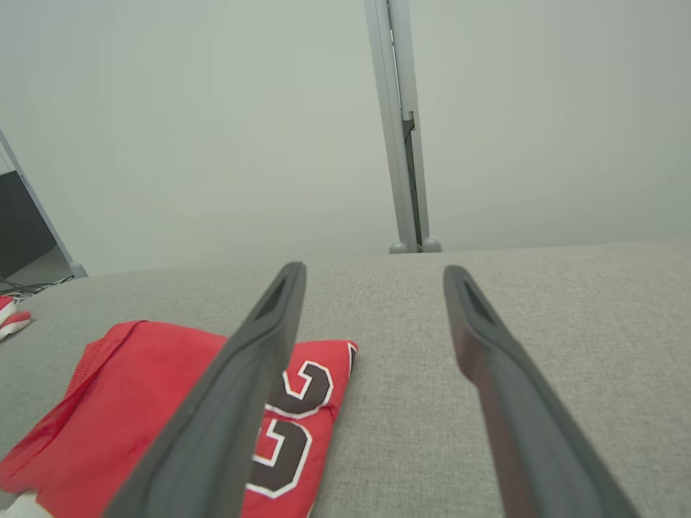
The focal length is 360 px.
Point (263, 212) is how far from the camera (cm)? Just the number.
78.8

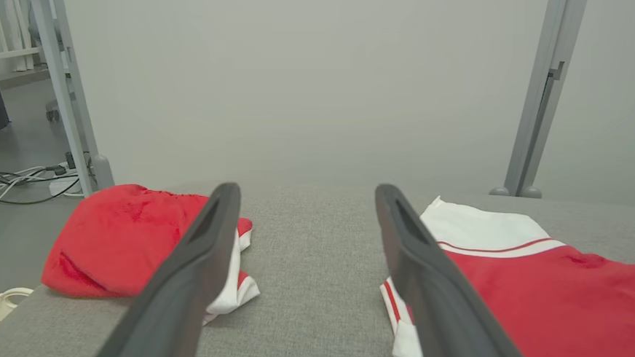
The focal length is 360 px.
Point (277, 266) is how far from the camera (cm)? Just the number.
33.3

